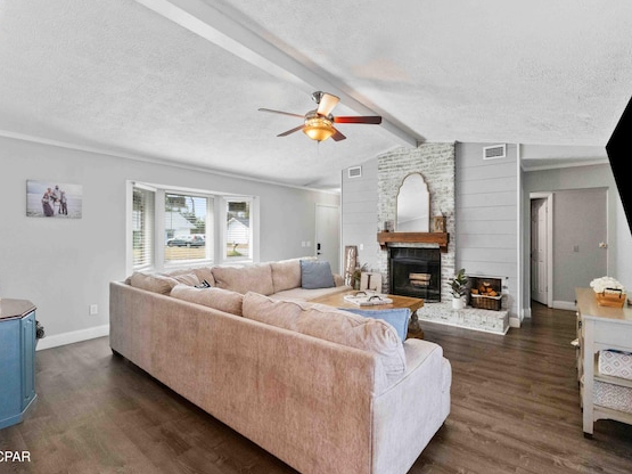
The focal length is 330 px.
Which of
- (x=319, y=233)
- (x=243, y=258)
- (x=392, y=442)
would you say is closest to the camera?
(x=392, y=442)

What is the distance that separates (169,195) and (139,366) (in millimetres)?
3002

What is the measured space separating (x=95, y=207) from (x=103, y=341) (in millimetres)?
1671

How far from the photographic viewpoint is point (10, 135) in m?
3.50

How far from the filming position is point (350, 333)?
5.42 ft

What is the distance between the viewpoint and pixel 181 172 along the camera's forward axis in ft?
17.0

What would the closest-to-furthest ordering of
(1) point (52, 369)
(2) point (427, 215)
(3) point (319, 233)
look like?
(1) point (52, 369)
(2) point (427, 215)
(3) point (319, 233)

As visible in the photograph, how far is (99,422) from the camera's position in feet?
7.53

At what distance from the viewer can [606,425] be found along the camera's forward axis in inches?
90.7

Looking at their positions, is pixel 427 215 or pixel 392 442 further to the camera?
pixel 427 215

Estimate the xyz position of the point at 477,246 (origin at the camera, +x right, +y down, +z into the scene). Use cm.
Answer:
(249, 15, 506)

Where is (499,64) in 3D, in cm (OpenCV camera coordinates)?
(131, -123, 234)

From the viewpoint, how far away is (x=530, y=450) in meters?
2.02

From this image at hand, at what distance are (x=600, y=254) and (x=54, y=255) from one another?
799cm

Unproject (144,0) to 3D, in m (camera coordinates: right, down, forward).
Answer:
(-0.99, -1.36, 1.88)

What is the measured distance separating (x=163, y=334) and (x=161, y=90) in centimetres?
219

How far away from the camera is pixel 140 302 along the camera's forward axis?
2.98 meters

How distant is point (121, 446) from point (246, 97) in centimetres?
311

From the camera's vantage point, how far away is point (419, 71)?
269 centimetres

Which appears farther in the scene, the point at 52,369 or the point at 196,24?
the point at 52,369

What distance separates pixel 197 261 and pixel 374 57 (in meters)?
4.44

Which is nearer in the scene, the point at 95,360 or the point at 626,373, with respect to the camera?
the point at 626,373

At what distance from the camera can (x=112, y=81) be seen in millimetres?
2795
